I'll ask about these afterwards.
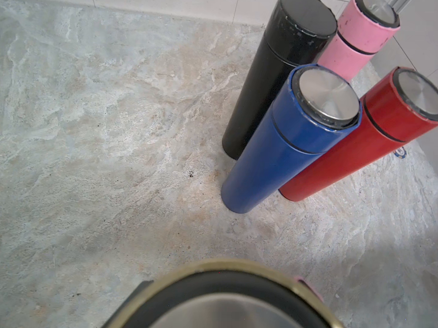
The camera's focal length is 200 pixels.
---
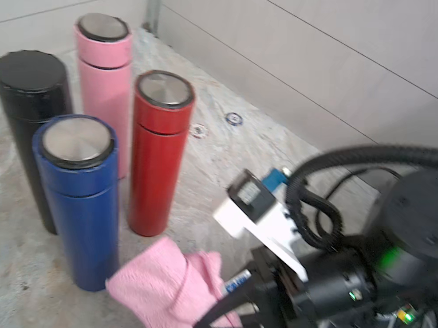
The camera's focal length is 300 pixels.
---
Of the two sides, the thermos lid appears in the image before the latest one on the right.
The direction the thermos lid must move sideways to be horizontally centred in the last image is right.
